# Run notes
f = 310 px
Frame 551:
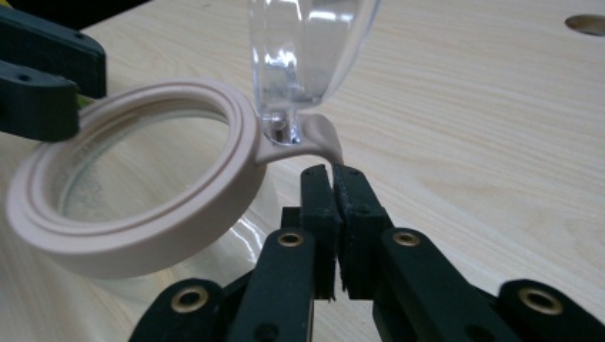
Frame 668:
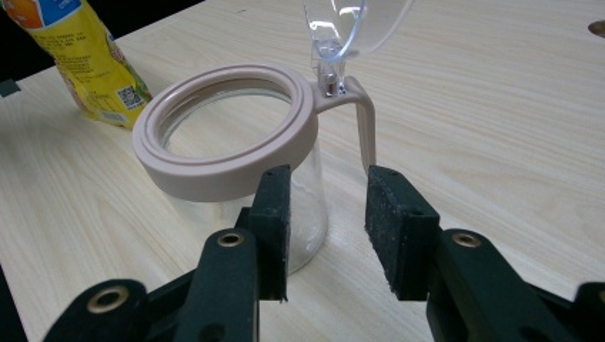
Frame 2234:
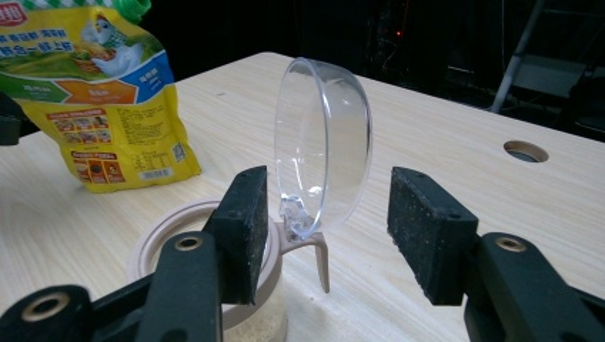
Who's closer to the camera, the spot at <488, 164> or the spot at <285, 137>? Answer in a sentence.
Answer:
Looking at the spot at <488, 164> and the spot at <285, 137>, the camera sits closer to the spot at <285, 137>.
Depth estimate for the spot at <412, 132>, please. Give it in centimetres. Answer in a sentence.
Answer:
From the lens, the spot at <412, 132> is about 43 centimetres away.
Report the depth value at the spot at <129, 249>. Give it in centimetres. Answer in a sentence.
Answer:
Seen from the camera, the spot at <129, 249> lies at a depth of 28 centimetres.
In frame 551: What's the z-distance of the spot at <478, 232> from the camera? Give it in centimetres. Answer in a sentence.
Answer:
The spot at <478, 232> appears at a camera distance of 17 centimetres.
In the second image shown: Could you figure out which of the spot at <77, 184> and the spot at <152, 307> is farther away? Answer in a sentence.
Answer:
Between the spot at <77, 184> and the spot at <152, 307>, the greater distance from the camera belongs to the spot at <77, 184>.
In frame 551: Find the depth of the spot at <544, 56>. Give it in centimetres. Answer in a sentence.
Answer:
From where the picture was taken, the spot at <544, 56> is about 27 centimetres away.
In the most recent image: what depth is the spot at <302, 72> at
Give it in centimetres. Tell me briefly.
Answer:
The spot at <302, 72> is at a depth of 14 centimetres.
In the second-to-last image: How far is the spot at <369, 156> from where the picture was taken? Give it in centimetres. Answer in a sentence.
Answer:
From where the picture was taken, the spot at <369, 156> is about 17 centimetres away.
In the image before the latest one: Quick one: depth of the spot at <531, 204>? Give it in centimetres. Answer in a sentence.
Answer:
Measured from the camera, the spot at <531, 204> is 19 centimetres away.
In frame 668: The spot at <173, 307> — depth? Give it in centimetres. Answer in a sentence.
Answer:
From the lens, the spot at <173, 307> is about 6 centimetres away.
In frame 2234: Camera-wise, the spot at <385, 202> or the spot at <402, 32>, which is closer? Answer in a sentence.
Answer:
From the camera's viewpoint, the closer of the spot at <385, 202> and the spot at <402, 32> is the spot at <385, 202>.
